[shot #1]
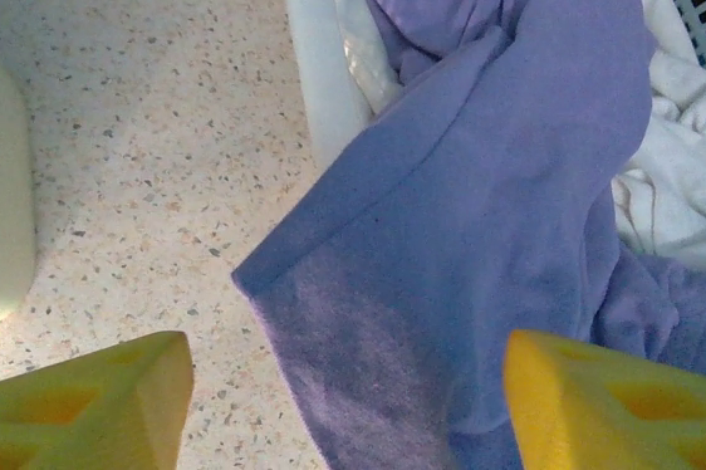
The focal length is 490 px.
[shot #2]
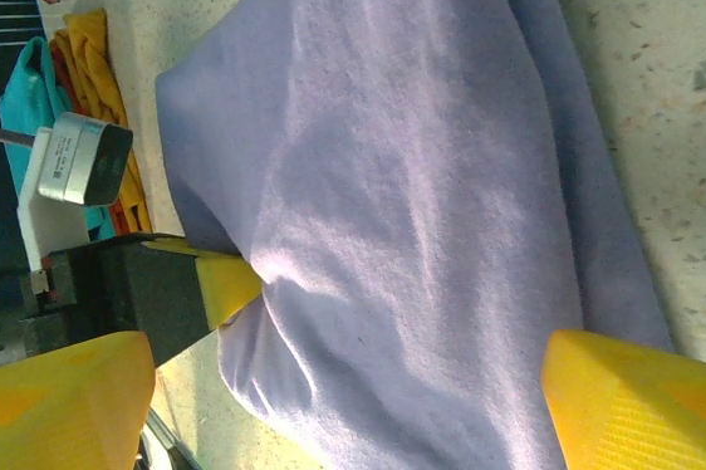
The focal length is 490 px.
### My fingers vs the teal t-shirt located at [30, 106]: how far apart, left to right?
261 millimetres to the left

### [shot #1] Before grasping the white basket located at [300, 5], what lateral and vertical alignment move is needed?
12 millimetres to the left / 54 millimetres up

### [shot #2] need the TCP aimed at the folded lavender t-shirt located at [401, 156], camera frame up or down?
up

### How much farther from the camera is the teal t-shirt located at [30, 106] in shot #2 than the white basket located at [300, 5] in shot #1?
272 millimetres

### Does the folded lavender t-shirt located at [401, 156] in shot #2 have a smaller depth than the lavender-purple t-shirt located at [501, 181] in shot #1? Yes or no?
yes

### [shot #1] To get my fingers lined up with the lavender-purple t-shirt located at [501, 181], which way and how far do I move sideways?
54 millimetres to the right

